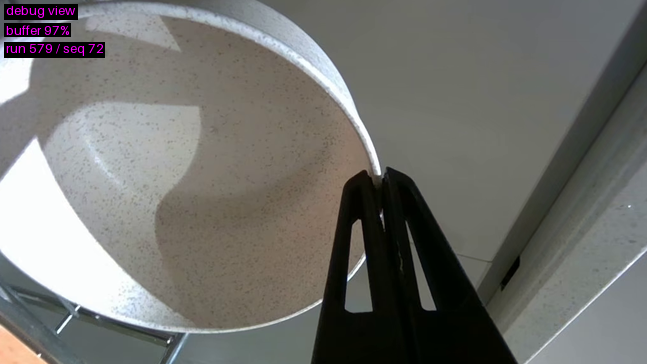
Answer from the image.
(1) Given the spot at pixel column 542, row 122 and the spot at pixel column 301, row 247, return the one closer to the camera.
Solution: the spot at pixel column 301, row 247
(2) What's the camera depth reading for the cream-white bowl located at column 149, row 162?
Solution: approximately 165 mm
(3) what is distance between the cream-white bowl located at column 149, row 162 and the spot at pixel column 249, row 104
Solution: approximately 47 mm
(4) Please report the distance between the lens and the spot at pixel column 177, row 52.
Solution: approximately 141 mm
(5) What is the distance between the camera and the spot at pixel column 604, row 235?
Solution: approximately 249 mm
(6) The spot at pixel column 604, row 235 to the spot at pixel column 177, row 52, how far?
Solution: approximately 265 mm
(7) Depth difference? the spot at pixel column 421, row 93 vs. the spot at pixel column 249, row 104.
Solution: approximately 81 mm
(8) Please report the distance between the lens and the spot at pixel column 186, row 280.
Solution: approximately 162 mm
